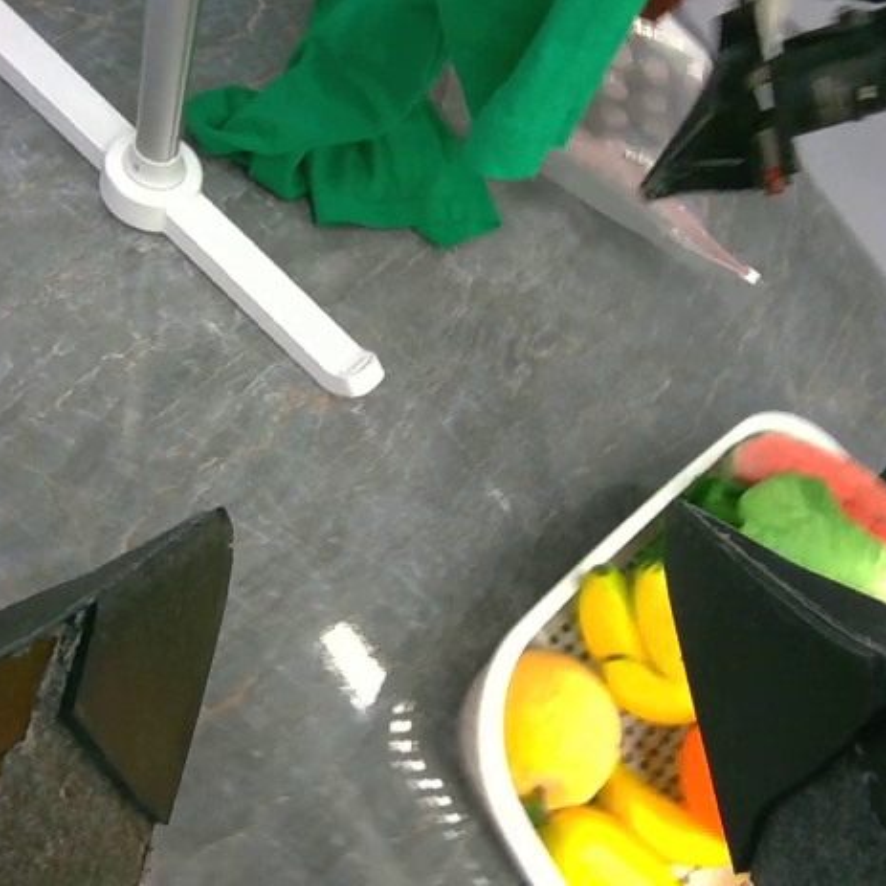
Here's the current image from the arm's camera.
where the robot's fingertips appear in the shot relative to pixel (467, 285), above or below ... below
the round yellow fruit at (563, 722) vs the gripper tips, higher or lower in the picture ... lower
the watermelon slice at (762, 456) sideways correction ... right by 0.198 m
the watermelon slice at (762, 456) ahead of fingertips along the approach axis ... 0.207 m
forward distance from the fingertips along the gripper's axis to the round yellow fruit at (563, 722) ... 0.049 m
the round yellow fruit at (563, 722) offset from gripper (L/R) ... right by 0.059 m
